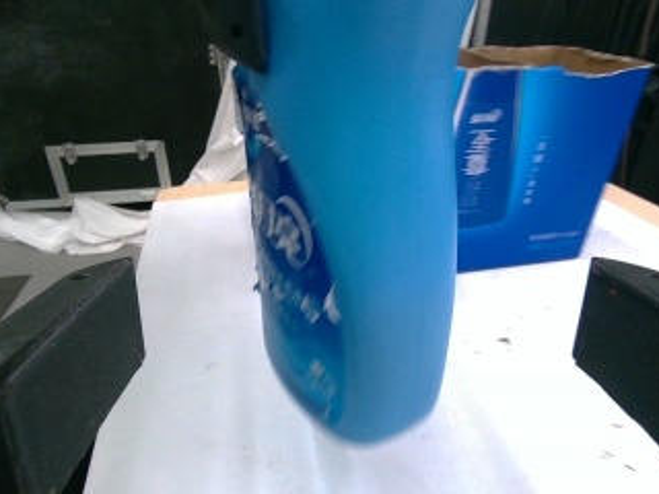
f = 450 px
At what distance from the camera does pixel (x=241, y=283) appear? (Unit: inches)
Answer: 14.3
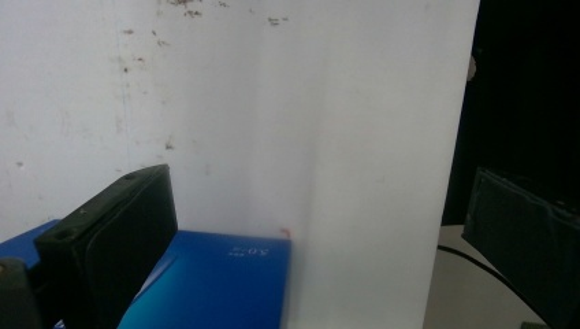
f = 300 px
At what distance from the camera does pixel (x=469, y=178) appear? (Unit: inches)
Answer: 15.5
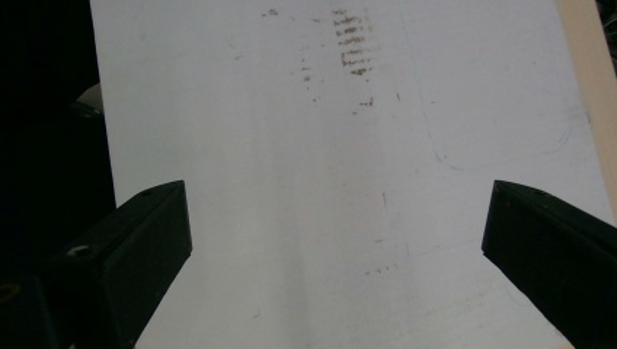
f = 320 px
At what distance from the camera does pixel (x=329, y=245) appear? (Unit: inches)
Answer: 11.6
